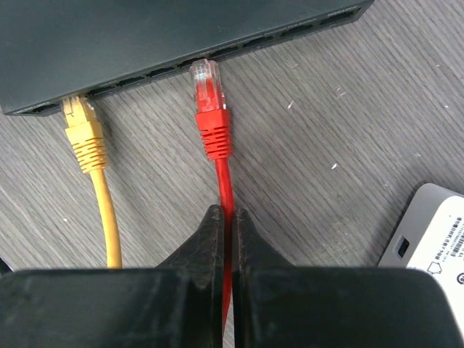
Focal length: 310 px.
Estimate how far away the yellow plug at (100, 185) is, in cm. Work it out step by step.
Real size ≈ 7.0 cm
Edge pixels: (73, 97), (120, 248)
Size in pixels = sqrt((120 - 73)^2 + (248 - 97)^2) = 158 px
Depth = focal length * real size / size in pixels = 310 * 7.0 / 158 = 13.7 cm
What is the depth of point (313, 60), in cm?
13.9
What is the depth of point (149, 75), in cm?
13.9
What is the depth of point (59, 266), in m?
0.170
